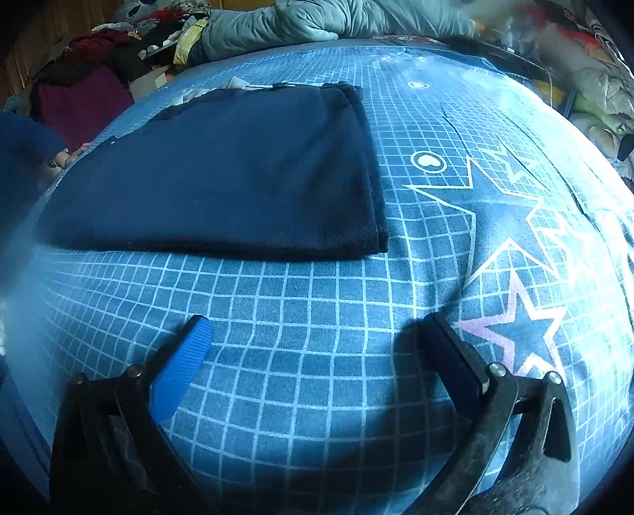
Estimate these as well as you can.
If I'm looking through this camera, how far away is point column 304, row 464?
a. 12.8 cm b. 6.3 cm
b

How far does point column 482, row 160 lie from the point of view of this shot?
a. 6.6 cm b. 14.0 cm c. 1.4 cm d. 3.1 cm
b

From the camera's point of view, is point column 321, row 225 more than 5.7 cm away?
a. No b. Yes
b

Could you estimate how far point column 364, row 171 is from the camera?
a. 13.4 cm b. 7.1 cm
a

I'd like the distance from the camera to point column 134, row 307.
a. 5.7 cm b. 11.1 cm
b

